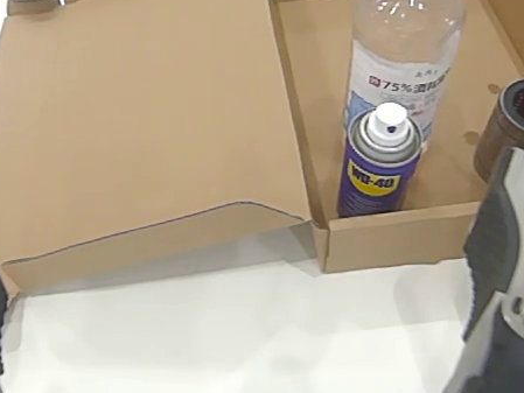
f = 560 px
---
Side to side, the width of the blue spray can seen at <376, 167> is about 4.3 cm.
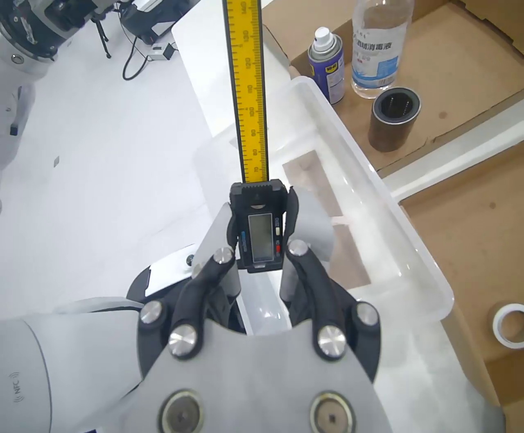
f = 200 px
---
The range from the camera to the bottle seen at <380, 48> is 21.2 cm.
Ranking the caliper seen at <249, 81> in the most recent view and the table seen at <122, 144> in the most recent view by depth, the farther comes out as the table.
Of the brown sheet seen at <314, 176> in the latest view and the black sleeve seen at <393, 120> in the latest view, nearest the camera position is the black sleeve.
